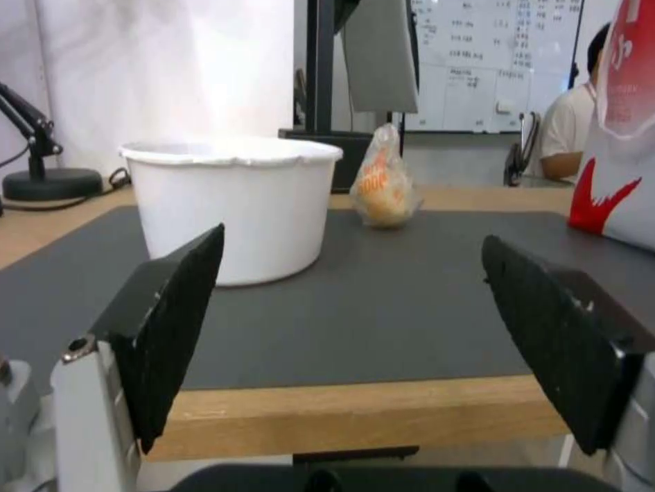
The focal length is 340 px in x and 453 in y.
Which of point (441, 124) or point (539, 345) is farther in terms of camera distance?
point (441, 124)

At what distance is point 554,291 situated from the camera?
3.45 inches

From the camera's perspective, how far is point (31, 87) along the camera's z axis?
2.313 feet

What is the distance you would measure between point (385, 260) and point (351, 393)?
0.192 meters

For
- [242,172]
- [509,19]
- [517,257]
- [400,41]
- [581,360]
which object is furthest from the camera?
[509,19]

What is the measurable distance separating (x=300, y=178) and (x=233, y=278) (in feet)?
0.293

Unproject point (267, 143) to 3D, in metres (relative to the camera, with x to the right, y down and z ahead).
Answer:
(-0.083, -0.105, 0.463)

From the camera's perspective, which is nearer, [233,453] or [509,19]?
[233,453]

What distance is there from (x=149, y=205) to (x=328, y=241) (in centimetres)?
21.1

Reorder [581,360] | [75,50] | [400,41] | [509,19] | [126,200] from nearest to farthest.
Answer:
[581,360]
[126,200]
[75,50]
[400,41]
[509,19]

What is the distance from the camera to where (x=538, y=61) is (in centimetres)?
290.2

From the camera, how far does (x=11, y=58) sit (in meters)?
0.685

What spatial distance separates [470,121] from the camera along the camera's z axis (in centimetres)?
293.5

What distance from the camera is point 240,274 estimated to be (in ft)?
0.985

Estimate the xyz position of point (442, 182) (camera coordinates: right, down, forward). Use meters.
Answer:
(1.094, -0.456, 3.205)

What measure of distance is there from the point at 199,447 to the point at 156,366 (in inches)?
5.21

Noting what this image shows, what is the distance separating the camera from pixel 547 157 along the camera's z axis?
195.6cm

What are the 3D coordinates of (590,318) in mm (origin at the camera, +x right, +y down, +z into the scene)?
(61, 13, 77)

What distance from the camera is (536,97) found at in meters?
2.978

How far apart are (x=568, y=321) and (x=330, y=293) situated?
236mm

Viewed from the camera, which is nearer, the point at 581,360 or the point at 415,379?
the point at 581,360

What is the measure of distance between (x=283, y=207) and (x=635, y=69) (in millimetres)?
441

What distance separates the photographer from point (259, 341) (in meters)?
0.243
